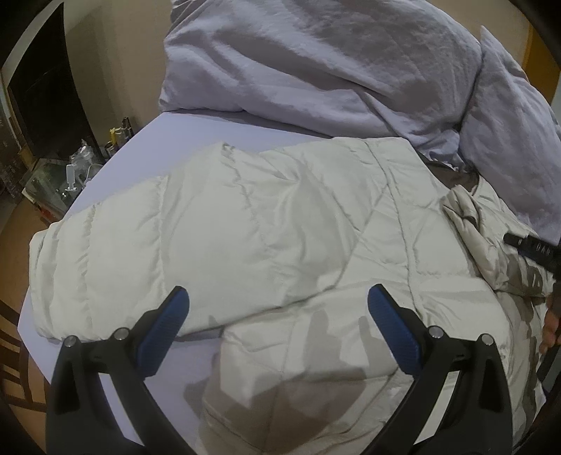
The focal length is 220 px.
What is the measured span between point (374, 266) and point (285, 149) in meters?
0.175

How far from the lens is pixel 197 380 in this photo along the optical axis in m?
0.129

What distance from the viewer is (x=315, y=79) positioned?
0.274 meters

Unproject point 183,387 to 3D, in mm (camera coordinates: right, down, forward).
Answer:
(-76, 127, 124)

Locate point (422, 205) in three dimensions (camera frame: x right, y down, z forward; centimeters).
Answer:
(17.8, -2.9, 22.5)

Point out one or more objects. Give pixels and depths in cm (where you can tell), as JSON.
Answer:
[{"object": "cluttered low stand", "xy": [74, 172]}, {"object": "cream quilted puffer jacket", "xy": [281, 224], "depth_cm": 16.6}]

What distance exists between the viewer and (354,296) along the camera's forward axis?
15.0cm

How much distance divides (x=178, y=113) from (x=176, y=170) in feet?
0.792

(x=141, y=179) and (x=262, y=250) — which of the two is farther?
(x=141, y=179)

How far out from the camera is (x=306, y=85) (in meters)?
0.282

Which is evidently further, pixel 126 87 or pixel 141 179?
pixel 126 87

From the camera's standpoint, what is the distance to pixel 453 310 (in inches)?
5.33

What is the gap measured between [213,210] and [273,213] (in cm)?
5.0

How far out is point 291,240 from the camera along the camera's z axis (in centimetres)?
16.0

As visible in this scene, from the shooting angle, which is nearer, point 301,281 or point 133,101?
point 301,281

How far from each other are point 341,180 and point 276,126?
0.560 ft

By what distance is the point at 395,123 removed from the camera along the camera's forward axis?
0.941 feet

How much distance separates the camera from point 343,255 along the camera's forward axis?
0.564ft
